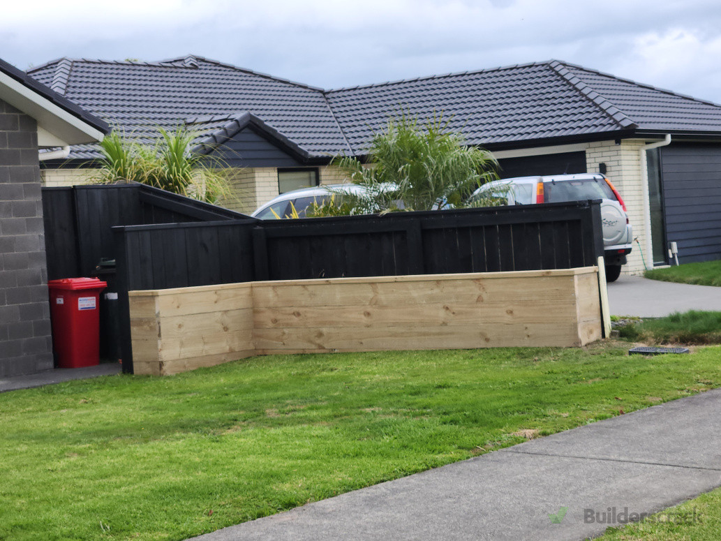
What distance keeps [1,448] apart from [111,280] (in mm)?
4934

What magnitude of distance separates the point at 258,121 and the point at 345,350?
10628 mm

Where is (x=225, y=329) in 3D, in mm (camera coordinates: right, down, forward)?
(-1555, 677, 10523)

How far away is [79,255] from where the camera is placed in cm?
1180

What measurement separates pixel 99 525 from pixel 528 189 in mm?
12612

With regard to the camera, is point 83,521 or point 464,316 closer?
point 83,521

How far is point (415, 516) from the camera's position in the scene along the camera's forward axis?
14.9 feet

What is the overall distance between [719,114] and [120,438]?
2106cm

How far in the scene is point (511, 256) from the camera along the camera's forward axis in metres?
10.1

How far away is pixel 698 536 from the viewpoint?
3.99m

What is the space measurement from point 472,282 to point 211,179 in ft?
17.7

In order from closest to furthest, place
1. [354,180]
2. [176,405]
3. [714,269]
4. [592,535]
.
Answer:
[592,535] → [176,405] → [354,180] → [714,269]

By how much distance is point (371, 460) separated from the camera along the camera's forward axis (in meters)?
5.61

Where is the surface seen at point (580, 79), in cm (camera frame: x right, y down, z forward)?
(536, -466, 2220)

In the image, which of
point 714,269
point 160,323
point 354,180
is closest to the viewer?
point 160,323

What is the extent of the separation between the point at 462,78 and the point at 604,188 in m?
9.49

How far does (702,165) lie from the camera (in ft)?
71.5

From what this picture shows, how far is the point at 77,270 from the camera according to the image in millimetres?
11844

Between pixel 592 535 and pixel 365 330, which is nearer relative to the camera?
pixel 592 535

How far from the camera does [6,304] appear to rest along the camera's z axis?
10445 mm

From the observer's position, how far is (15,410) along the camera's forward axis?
8.44 metres

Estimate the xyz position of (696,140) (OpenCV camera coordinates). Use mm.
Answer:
(7901, -3049, 21406)

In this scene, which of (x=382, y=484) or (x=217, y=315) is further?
(x=217, y=315)
